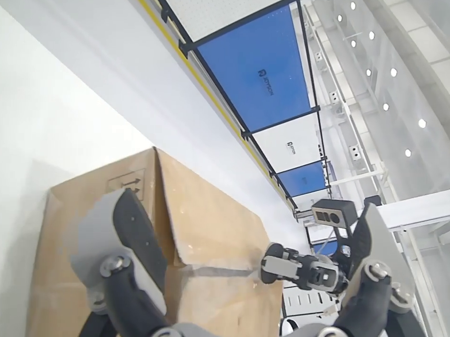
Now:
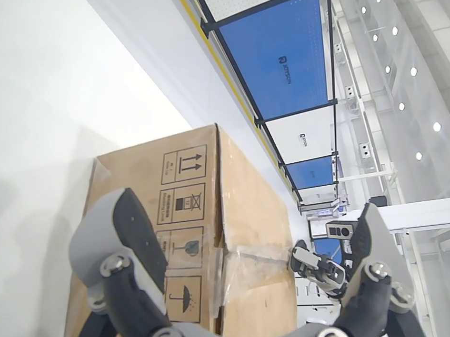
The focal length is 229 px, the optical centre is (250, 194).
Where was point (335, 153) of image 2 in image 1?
[324, 158]
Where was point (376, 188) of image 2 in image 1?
[370, 188]
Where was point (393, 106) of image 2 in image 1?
[377, 107]
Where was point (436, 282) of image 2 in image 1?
[440, 277]
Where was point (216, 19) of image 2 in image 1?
[194, 40]
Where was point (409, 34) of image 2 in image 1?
[385, 37]
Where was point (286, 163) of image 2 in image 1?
[277, 172]
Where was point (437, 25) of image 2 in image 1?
[412, 26]
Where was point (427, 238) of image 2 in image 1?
[426, 233]
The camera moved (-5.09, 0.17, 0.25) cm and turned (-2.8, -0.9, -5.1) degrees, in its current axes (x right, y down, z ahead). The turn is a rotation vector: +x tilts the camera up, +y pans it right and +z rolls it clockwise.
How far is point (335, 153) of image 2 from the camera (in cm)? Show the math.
Match in image 1: (324, 158)
Lens distortion: small
Corrected for the turn = (324, 158) rotated by (2.8, 0.9, 5.1) degrees = (332, 153)
Parallax in x = 332 - 335 = -3 px, too small to triangulate
Depth ≈ 410.9 cm
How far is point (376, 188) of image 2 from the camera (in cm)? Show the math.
Match in image 1: (370, 188)
Lens distortion: small
Corrected for the turn = (370, 188) rotated by (2.8, 0.9, 5.1) degrees = (375, 188)
Parallax in x = 375 - 376 = -1 px, too small to triangulate
Depth ≈ 751.7 cm
